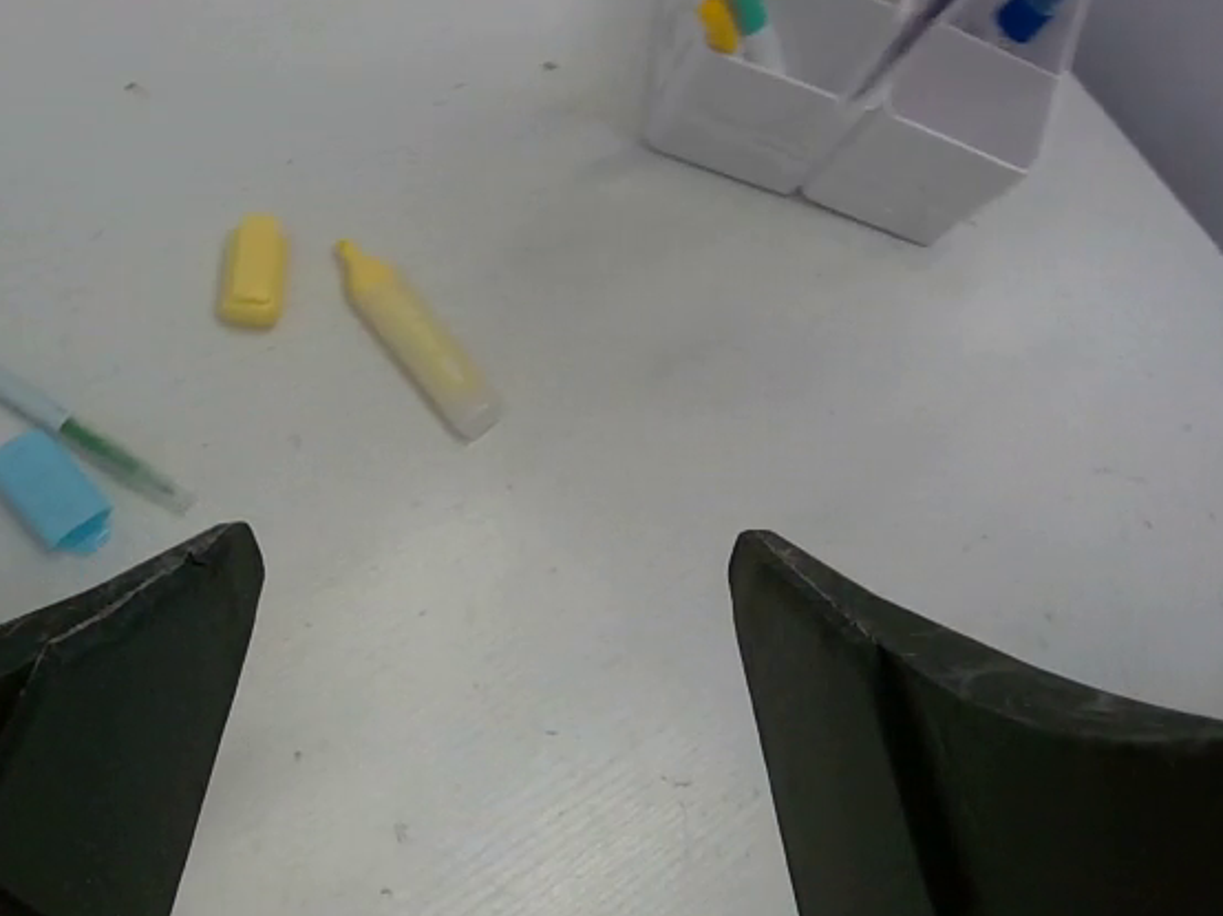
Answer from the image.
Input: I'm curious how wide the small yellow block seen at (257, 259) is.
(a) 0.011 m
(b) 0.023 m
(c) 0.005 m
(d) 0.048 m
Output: (b)
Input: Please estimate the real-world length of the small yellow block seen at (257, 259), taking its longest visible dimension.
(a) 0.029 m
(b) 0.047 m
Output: (b)
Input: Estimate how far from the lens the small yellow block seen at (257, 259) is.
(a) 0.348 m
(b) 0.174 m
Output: (a)
